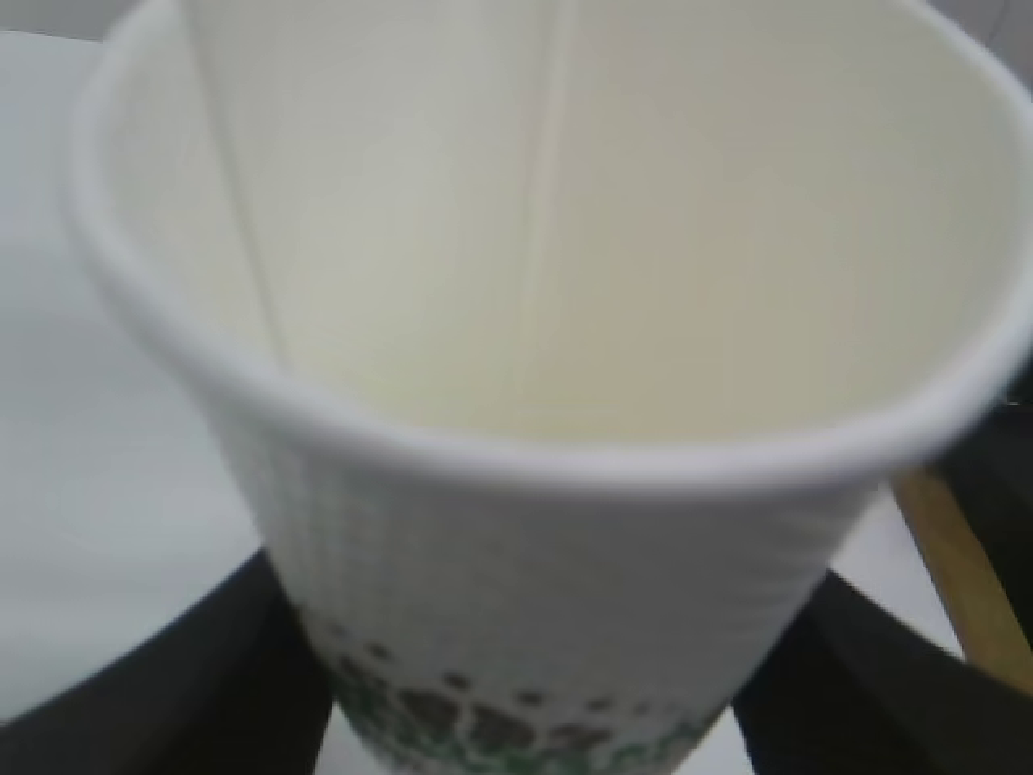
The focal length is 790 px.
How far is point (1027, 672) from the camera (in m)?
0.242
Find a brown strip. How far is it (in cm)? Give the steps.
Position in the image: (953, 565)
Endpoints: (940, 597), (995, 572)
Apparent size = √((995 - 940)² + (597 - 572)²) = 60 px
Actual size ≈ 2.0 cm
Depth = focal length · actual size / apparent size = 790 · 2.0 / 60 = 26.3 cm
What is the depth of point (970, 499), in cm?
28.0
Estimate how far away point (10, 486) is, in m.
0.247
